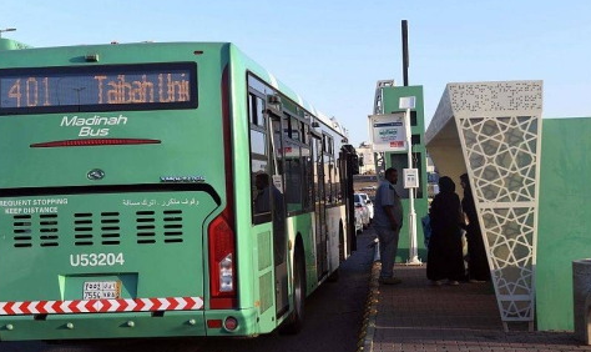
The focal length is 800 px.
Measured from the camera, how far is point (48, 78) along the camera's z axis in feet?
24.3

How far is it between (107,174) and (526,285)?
16.1 feet

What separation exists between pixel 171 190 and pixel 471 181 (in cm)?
368

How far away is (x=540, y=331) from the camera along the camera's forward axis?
9027mm

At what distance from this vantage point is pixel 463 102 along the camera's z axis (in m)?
9.25

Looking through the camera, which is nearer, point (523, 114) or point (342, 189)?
point (523, 114)

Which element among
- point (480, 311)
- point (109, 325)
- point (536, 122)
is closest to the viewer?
point (109, 325)

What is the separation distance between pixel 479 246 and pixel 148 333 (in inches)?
300

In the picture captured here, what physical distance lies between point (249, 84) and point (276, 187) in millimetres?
1470

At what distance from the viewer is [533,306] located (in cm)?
912

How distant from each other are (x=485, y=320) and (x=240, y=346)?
3.06m

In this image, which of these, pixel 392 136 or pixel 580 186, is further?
pixel 392 136

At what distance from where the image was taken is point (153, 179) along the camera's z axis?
726 centimetres

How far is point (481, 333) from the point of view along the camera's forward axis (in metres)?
9.03

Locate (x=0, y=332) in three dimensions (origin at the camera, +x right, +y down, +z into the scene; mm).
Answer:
(-2645, 1404, 7228)

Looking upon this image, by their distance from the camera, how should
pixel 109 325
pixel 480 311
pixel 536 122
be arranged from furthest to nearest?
pixel 480 311 > pixel 536 122 > pixel 109 325

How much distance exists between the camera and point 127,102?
7389 millimetres

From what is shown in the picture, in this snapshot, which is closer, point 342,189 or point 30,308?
point 30,308

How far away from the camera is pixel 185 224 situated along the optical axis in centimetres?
725

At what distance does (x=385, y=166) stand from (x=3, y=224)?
13.2m

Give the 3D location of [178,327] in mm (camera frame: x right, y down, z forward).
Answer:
(-1040, 1352, 7181)

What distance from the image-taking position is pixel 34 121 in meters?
7.32

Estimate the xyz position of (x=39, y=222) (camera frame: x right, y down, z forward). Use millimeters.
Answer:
(-2318, 423, 7296)
